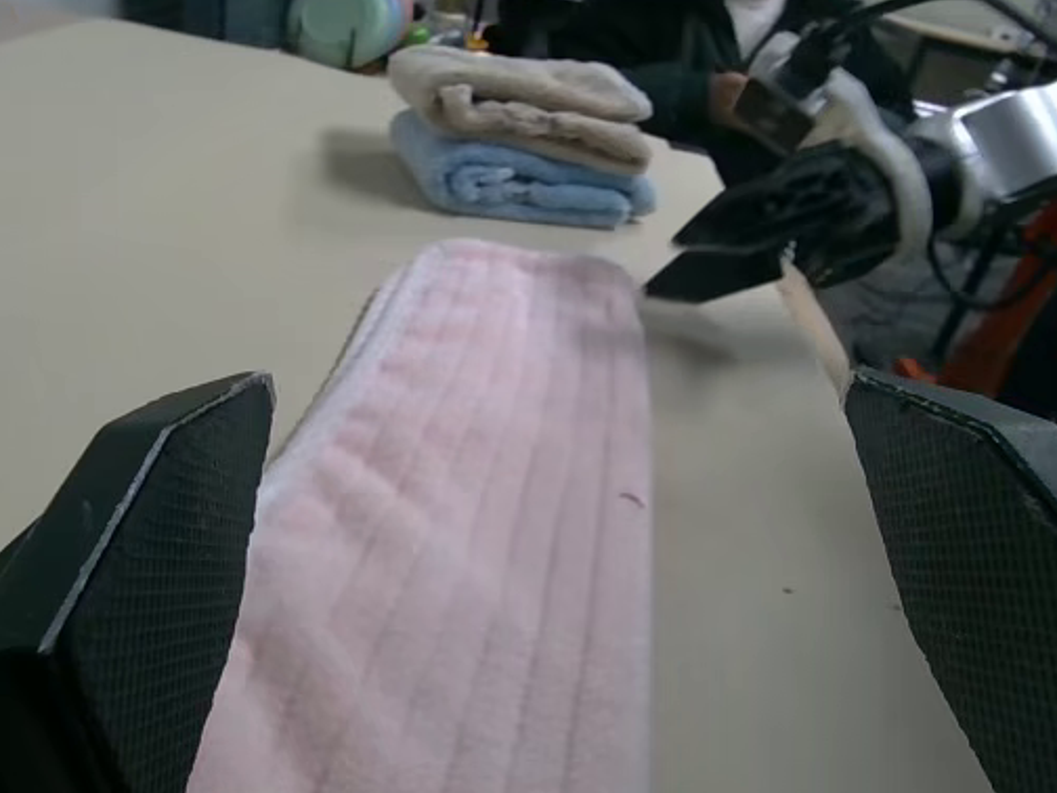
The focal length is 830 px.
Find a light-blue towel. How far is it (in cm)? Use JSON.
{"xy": [468, 177], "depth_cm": 51.0}
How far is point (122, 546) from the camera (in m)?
0.07
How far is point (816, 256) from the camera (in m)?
0.39
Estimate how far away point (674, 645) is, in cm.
23.1
